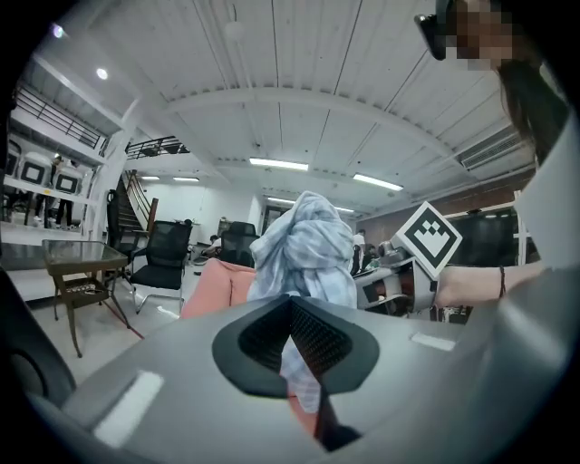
[request] Camera-to-point column 275, row 164 range?
A: 5.25 m
B: 2.70 m
C: 10.20 m
[reply] B: 2.70 m
[request] What is the direct line distance between point column 259, row 138 and point column 273, row 130?
A: 1.37 m
B: 0.74 m
C: 2.51 m
D: 0.40 m
[reply] D: 0.40 m
[request] Point column 273, row 130 is how far from the camera?
A: 2.23 m
B: 6.34 m
C: 3.76 m
[reply] A: 2.23 m
[request] Which is the more distant of point column 172, row 296 and point column 393, row 262?
A: point column 172, row 296
B: point column 393, row 262
[reply] A: point column 172, row 296
[request] please estimate depth for point column 224, row 148
A: 1.89 m
B: 2.92 m
C: 0.80 m
D: 1.23 m
[reply] B: 2.92 m
